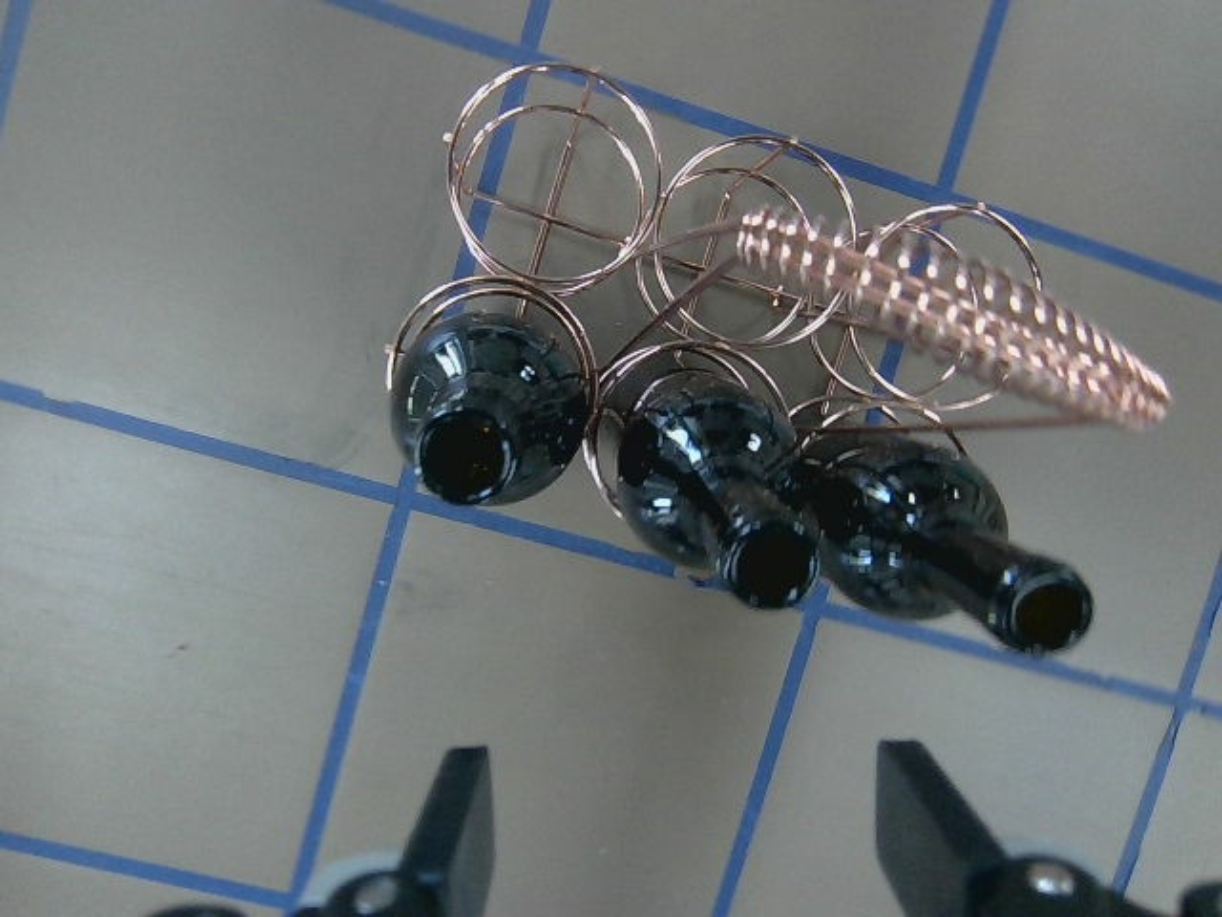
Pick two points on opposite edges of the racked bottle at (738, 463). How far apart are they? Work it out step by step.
True size ≈ 6.7 cm
Edge pixels: (682, 564), (770, 407)
Apparent size = √((770 − 682)² + (564 − 407)²) = 180 px
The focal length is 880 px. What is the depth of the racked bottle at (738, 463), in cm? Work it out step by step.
Depth = focal length × true size / apparent size = 880 × 6.7 / 180 = 32.8 cm
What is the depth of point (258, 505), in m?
0.470
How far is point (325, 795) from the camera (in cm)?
49.0
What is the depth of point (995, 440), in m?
0.501
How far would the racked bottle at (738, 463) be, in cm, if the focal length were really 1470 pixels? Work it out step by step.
Depth = focal length × true size / apparent size = 1470 × 6.7 / 180 = 54.7 cm
